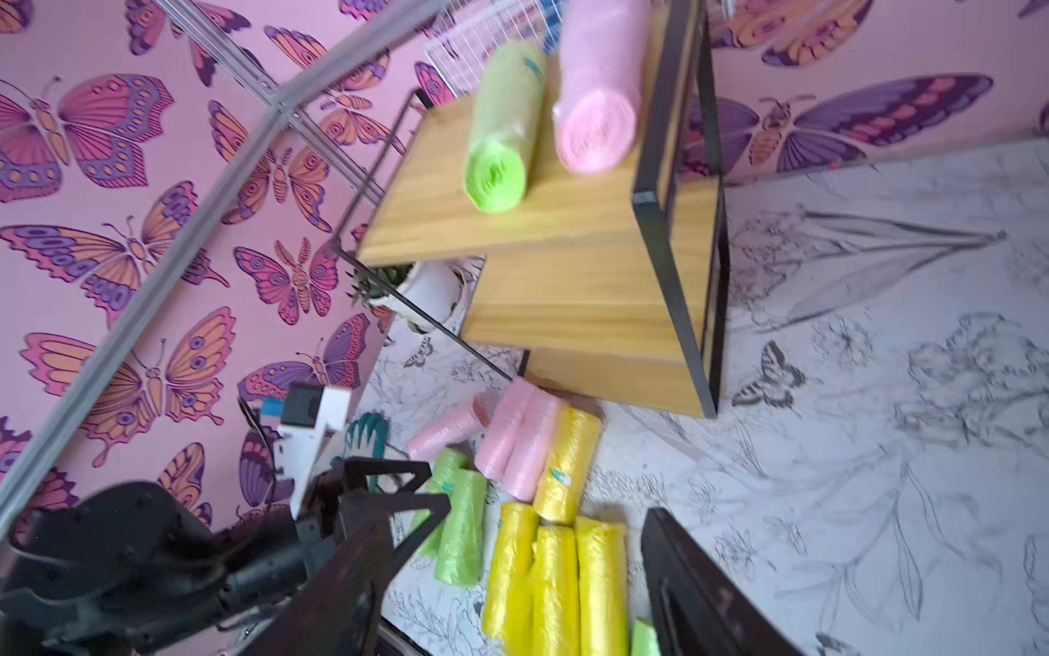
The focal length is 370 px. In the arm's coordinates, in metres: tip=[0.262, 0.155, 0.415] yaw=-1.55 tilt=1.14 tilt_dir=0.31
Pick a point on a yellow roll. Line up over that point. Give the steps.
Yellow roll: at (563, 481)
Going straight down, the gripper lands at: (721, 576)
Offset right in the image ~ -0.151 m
Offset up in the image ~ 0.093 m
Image right, in the arm's axes = (cos(yaw), sin(yaw)) = (cos(-1.55), sin(-1.55)) = (0.021, -1.000)
Image up, in the arm's axes = (-sin(yaw), cos(yaw)) = (1.000, 0.021)
Move = offset right * image right + offset up * image up = -0.151 * (0.021, -1.000) + 0.093 * (1.000, 0.021) = (0.090, 0.153) m
Target = tip + move = (0.262, 0.155) + (0.090, 0.153) = (0.352, 0.308) m
Distance to move = sqrt(0.090**2 + 0.153**2) = 0.178 m
Lined up before moving (within 0.02 m)? 0.178 >= 0.02, so no
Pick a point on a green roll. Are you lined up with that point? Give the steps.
Green roll: at (508, 105)
Going straight down, the gripper lands at: (721, 576)
Offset right in the image ~ -0.018 m
Offset up in the image ~ 0.235 m
Image right, in the arm's axes = (cos(yaw), sin(yaw)) = (cos(-1.55), sin(-1.55)) = (0.021, -1.000)
Image up, in the arm's axes = (-sin(yaw), cos(yaw)) = (1.000, 0.021)
Move = offset right * image right + offset up * image up = -0.018 * (0.021, -1.000) + 0.235 * (1.000, 0.021) = (0.235, 0.023) m
Target = tip + move = (0.262, 0.155) + (0.235, 0.023) = (0.497, 0.178) m
Distance to move = sqrt(0.235**2 + 0.023**2) = 0.236 m
Lined up (within 0.02 m)? 0.236 >= 0.02, so no
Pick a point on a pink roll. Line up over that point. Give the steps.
Pink roll: at (606, 25)
Going straight down, the gripper lands at: (721, 576)
Offset right in the image ~ 0.052 m, after correcting for the viewing angle (in raw pixels, the point is left of the landing spot)
Offset up in the image ~ 0.255 m
Image right, in the arm's axes = (cos(yaw), sin(yaw)) = (cos(-1.55), sin(-1.55)) = (0.021, -1.000)
Image up, in the arm's axes = (-sin(yaw), cos(yaw)) = (1.000, 0.021)
Move = offset right * image right + offset up * image up = 0.052 * (0.021, -1.000) + 0.255 * (1.000, 0.021) = (0.256, -0.047) m
Target = tip + move = (0.262, 0.155) + (0.256, -0.047) = (0.518, 0.108) m
Distance to move = sqrt(0.256**2 + (-0.047)**2) = 0.260 m
Lined up before moving (within 0.02 m)? 0.260 >= 0.02, so no
